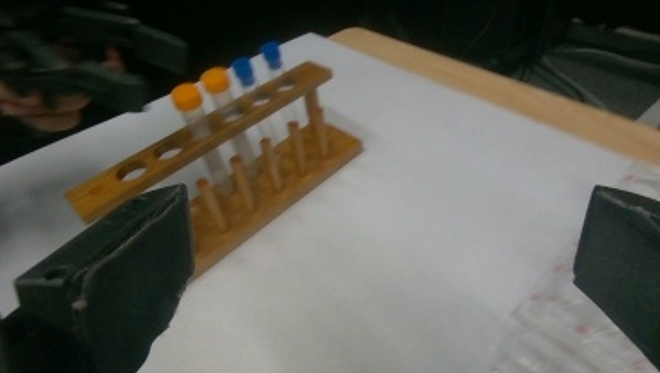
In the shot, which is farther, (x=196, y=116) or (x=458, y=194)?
(x=458, y=194)

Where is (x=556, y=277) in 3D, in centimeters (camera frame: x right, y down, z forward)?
(12.2, 4.9, 20.9)

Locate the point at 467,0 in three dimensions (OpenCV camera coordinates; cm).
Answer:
(50.9, -68.6, 141.5)

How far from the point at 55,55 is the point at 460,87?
1.453 ft

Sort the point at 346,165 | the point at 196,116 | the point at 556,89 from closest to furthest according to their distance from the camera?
1. the point at 196,116
2. the point at 346,165
3. the point at 556,89

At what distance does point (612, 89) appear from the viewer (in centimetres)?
148.4

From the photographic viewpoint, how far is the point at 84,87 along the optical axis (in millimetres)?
242

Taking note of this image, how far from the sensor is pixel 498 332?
0.260m

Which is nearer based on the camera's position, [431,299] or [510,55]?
[431,299]

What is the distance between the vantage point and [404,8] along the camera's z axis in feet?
5.019

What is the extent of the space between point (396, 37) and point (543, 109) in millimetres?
1258

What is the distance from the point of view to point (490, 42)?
150.8 centimetres

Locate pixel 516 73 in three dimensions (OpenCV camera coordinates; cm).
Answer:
(79.0, -47.9, 162.3)

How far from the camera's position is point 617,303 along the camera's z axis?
0.242 feet

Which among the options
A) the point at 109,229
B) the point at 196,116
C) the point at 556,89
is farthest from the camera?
the point at 556,89

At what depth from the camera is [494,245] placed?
31.0 cm

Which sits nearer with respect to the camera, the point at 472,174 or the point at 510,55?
the point at 472,174

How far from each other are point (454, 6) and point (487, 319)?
145.2 centimetres

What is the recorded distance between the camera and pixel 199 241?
1.079ft

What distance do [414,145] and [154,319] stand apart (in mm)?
365

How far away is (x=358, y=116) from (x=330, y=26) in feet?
4.218

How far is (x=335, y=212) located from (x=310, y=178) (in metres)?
0.042

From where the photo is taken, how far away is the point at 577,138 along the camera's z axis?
0.389m
